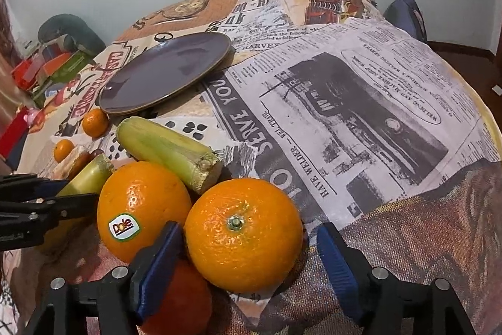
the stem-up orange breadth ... 5.8 centimeters.
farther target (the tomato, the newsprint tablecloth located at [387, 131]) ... The newsprint tablecloth.
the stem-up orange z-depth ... 10.0 centimeters.
